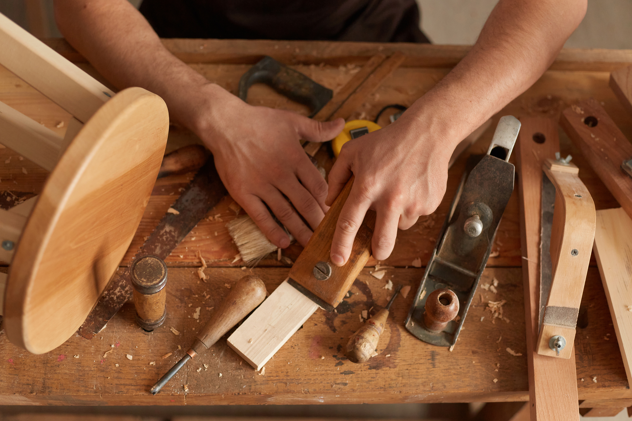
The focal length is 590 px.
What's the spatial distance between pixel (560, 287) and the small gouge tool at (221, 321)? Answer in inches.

About 13.5in.

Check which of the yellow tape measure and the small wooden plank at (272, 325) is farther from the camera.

The yellow tape measure.

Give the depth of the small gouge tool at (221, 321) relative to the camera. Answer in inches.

About 23.1in.

